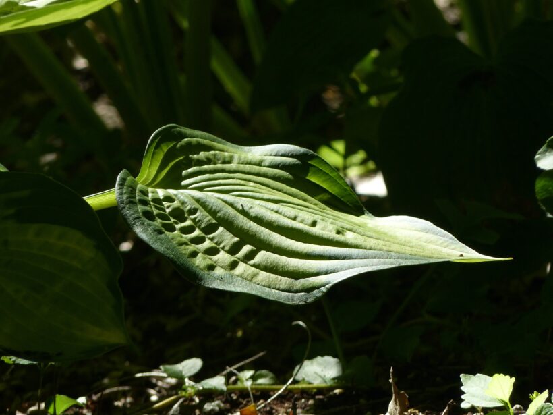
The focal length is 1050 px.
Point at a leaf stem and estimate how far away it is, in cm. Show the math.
Location: (102, 200)
Opposite edges: (86, 202), (115, 198)
Apparent span = sqrt((115 - 86)^2 + (202 - 198)^2) = 29 px
Actual span: about 1.7 cm
Depth = focal length * actual span / apparent span = 1050 * 1.7 / 29 = 61.6 cm
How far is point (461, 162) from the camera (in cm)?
76.8
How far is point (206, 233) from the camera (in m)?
0.57
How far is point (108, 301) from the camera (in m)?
0.57
